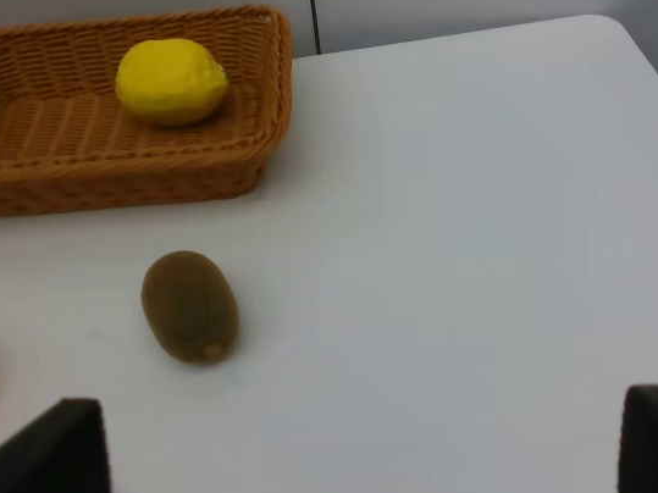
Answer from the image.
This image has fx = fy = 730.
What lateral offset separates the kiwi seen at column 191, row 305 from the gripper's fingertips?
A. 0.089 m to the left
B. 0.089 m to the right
A
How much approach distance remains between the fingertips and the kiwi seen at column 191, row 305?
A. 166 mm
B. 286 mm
B
